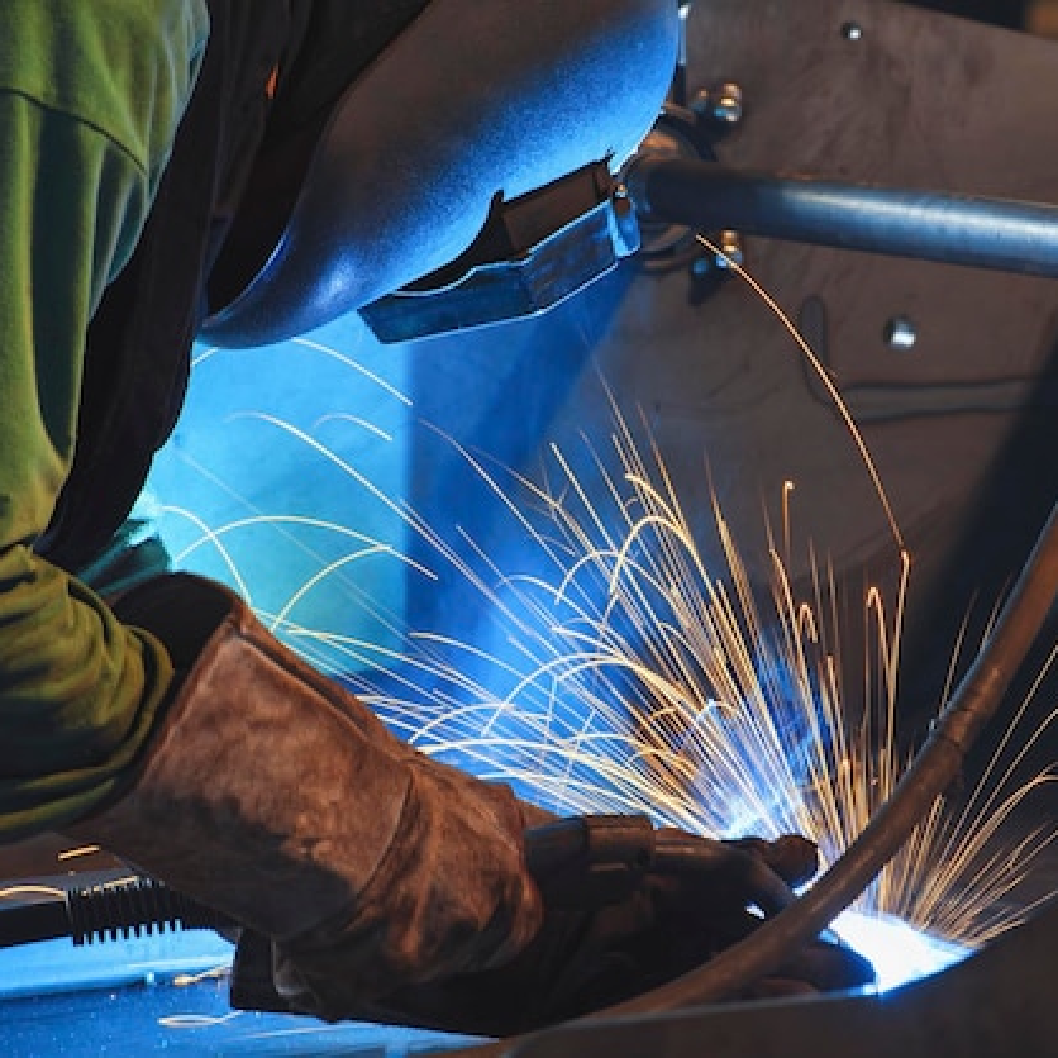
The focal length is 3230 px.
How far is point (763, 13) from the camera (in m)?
1.998
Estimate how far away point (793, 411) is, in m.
2.059
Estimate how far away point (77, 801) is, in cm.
134.3
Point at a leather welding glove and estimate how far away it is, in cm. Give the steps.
Pixel: (598, 955)
Edges: (239, 1006), (856, 955)
Size in the image = sqrt((856 - 239)^2 + (1006 - 955)^2) = 619 px
True size ≈ 29.0 cm
Distance from the camera = focal length * true size / size in the image = 3230 * 29.0 / 619 = 151.3 cm
